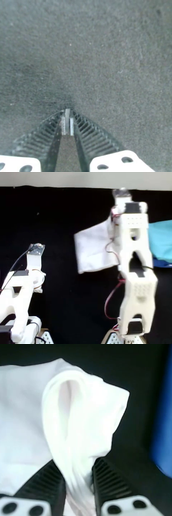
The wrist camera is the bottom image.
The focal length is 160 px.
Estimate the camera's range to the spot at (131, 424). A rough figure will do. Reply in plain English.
20 centimetres from the camera.

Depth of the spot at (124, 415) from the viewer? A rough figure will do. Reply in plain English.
Approximately 20 centimetres.

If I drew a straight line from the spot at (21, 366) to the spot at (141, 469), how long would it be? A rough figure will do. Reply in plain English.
approx 20 centimetres

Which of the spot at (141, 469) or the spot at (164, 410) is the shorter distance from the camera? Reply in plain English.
It's the spot at (164, 410).

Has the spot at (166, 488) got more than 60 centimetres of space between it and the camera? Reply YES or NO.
NO

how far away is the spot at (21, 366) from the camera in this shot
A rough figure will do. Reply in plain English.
The spot at (21, 366) sits about 19 centimetres away.

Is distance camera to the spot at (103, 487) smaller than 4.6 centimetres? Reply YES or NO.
NO

